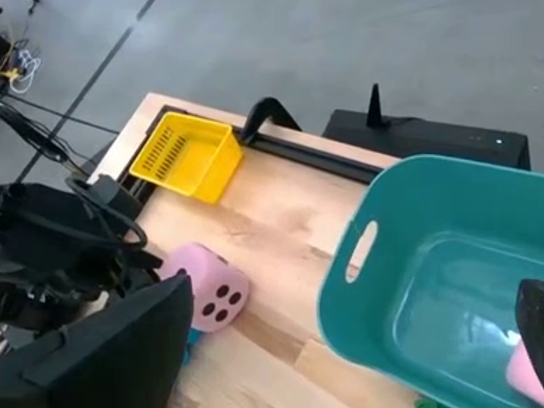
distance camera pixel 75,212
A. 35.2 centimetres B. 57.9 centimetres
A

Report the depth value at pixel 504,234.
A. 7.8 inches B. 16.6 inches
B

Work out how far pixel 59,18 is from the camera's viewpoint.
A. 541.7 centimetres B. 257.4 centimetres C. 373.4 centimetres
C

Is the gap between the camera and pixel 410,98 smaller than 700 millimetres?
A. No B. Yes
A

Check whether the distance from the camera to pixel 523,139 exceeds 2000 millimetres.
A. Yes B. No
B

